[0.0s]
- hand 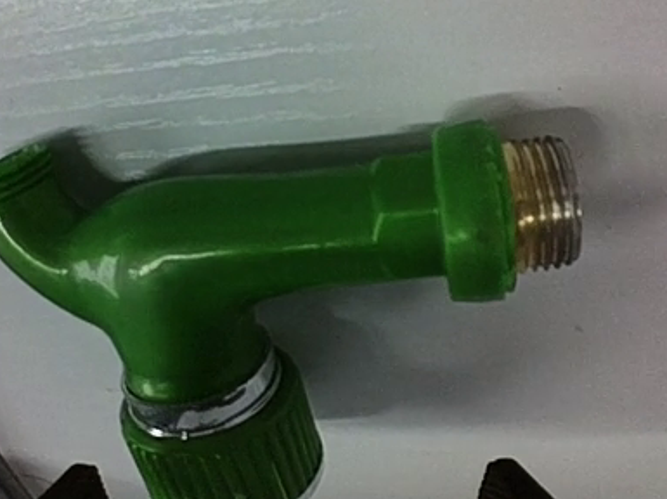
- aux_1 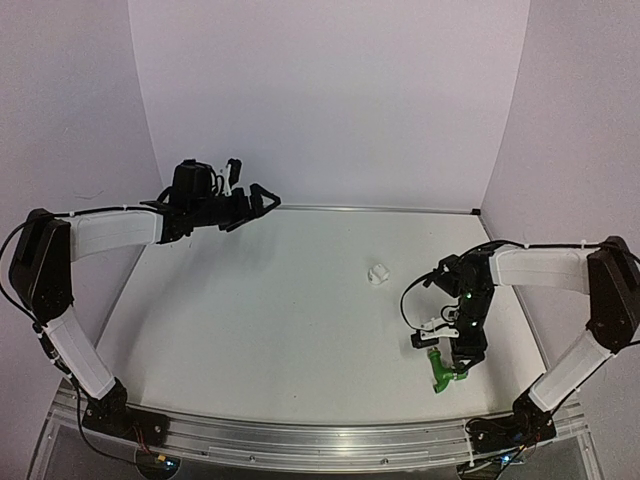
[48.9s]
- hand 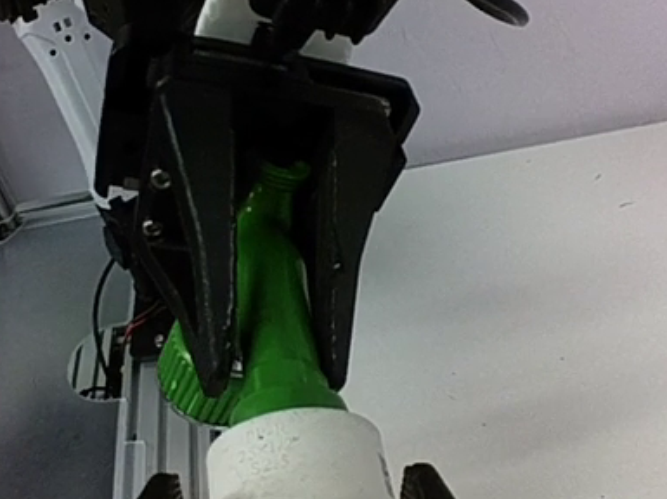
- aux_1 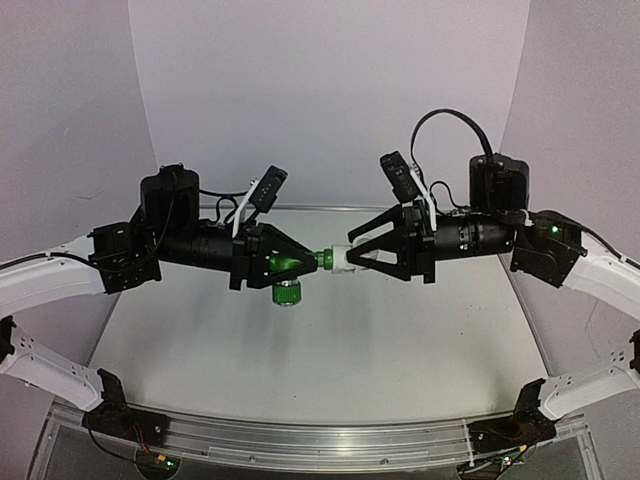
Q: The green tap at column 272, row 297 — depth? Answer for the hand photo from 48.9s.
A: 6in
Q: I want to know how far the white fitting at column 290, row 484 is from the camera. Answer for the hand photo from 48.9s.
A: 4in
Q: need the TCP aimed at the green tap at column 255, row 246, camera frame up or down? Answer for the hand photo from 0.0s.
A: up
